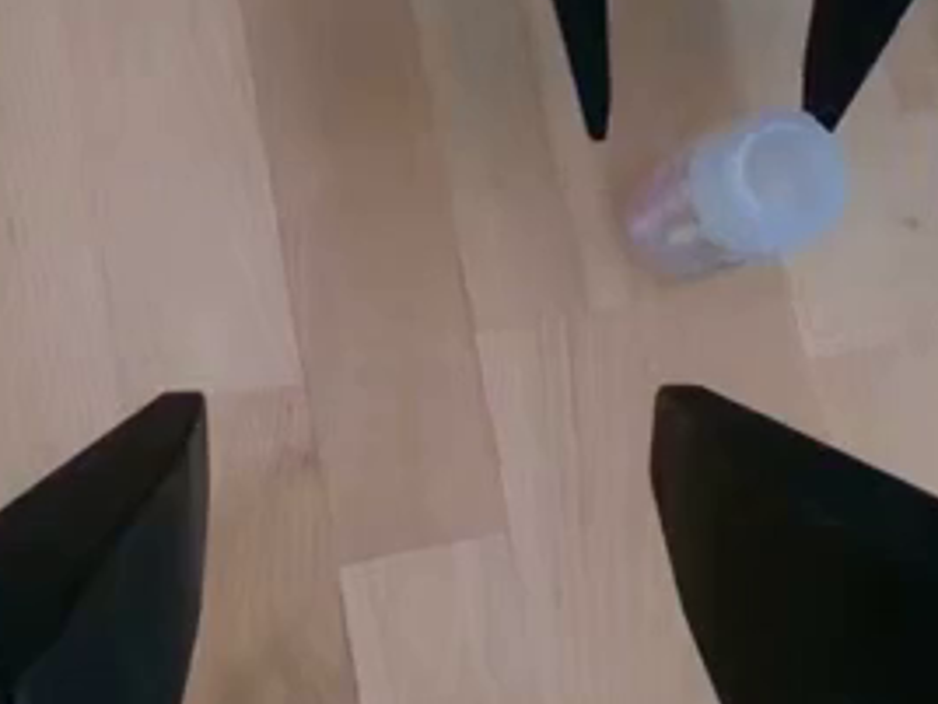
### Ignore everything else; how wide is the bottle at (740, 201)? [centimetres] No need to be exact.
Maybe 3 cm.

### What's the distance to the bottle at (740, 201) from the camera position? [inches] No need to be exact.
I'd estimate 10 in.

